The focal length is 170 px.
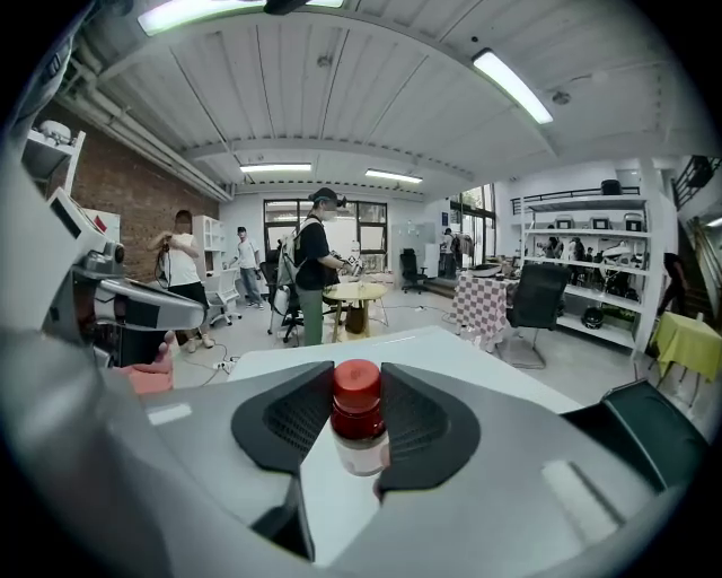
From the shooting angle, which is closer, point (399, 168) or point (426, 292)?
point (399, 168)

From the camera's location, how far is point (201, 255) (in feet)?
8.719

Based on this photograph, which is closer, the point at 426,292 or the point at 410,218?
the point at 426,292

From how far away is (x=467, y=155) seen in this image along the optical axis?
7.992ft

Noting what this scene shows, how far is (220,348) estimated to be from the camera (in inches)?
70.05

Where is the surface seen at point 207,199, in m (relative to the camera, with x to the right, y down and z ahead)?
(-3.606, -2.035, 3.057)

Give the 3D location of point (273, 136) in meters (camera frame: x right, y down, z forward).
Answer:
(-1.321, -2.325, 2.026)

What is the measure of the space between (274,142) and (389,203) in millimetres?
3553

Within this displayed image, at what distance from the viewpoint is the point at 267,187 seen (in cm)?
389.2

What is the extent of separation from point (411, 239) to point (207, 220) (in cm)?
514.1

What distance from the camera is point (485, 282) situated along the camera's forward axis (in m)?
1.557

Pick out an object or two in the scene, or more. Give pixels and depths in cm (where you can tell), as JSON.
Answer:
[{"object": "bottle", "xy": [359, 420]}, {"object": "wooden table", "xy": [352, 296], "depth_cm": 130.9}]

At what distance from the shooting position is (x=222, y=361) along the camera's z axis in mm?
1503

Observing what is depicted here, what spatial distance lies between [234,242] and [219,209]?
102.1 cm

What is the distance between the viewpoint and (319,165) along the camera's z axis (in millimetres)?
3218

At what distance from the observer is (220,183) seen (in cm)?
323.3

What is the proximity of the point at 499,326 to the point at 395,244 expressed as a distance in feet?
12.086
